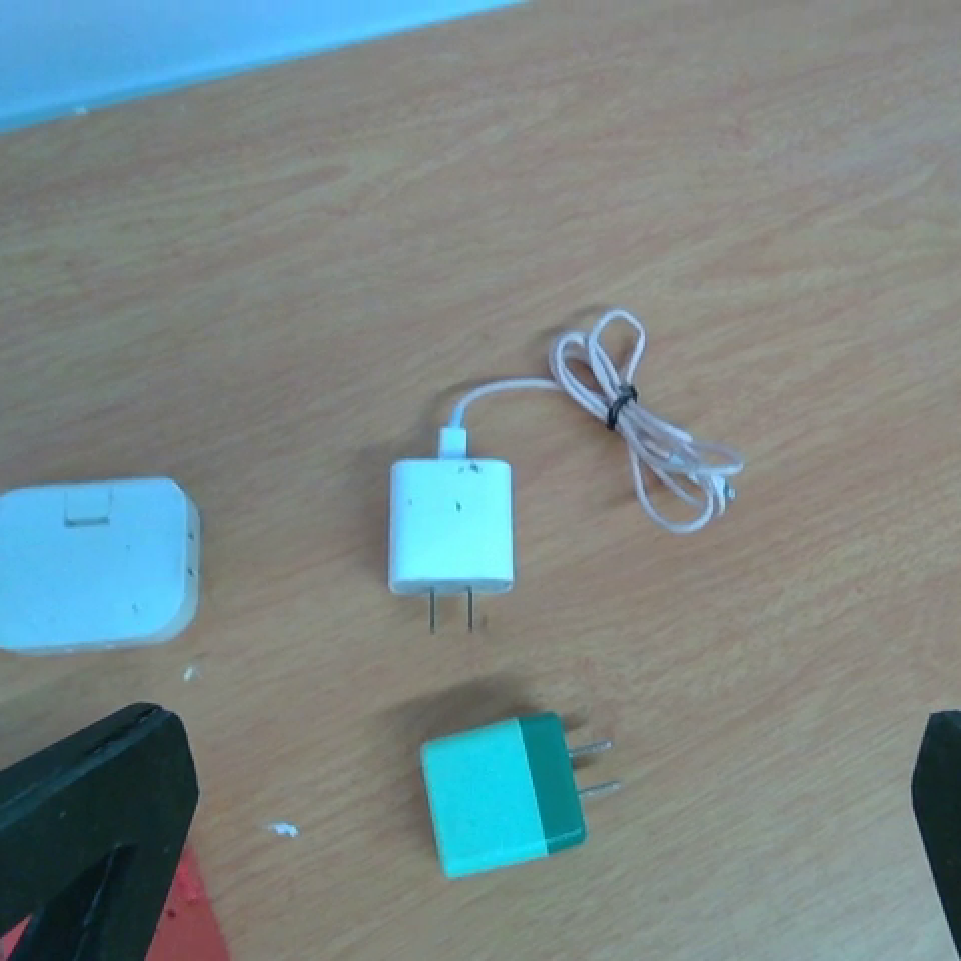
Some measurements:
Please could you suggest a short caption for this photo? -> Chargers on a wooden tabletop
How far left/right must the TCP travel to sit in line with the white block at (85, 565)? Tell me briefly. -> Best guess: 6.1 inches left.
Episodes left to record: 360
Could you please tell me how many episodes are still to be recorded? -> 360 episodes
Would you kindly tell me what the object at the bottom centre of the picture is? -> It is a two-tone green plug adapter with two metal prongs.
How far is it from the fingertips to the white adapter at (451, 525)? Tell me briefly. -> About 6.8 inches from the white adapter at (451, 525).
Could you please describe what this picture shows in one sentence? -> A wooden surface seen from above holds a white plug adapter with a bundled cable, a green two-tone plug adapter and a rounded white case-like object, with black gripper fingers at the edges.
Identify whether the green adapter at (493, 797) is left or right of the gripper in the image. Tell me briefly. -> Easy: left.
